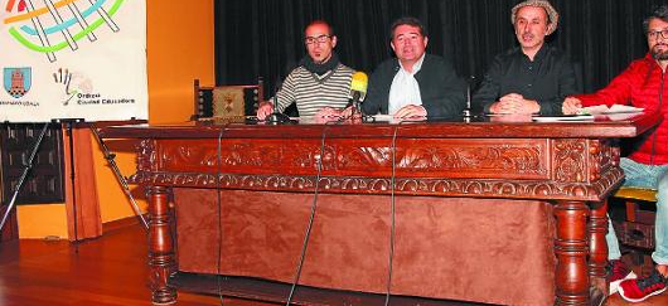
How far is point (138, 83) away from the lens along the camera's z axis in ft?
12.3

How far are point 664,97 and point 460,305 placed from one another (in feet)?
4.69

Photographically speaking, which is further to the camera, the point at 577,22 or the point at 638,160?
the point at 577,22

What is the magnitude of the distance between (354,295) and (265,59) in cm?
303

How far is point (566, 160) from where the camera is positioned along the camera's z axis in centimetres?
228

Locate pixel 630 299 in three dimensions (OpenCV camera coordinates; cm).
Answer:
(117, 58, 302)

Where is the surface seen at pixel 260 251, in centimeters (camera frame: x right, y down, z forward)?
(-28, 38, 297)

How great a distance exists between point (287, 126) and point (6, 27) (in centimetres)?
188

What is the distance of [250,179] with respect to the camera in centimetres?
282

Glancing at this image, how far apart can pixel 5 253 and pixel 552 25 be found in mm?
3168

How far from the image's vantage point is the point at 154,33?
5.01m

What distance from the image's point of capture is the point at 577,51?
4357mm

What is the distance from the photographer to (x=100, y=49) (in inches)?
147

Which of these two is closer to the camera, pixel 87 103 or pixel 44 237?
pixel 87 103

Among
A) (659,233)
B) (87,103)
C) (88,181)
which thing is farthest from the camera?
(88,181)

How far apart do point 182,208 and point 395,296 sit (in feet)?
3.24

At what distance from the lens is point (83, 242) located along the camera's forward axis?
180 inches

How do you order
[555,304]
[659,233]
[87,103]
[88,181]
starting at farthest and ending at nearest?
[88,181] > [87,103] > [659,233] > [555,304]

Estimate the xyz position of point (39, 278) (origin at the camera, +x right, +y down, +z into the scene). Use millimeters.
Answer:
(-1415, 606, 3740)

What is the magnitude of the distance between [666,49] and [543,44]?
51 centimetres

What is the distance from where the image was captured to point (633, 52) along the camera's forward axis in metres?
4.21

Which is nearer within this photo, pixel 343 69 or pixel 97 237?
pixel 343 69

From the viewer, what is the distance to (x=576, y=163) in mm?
2267
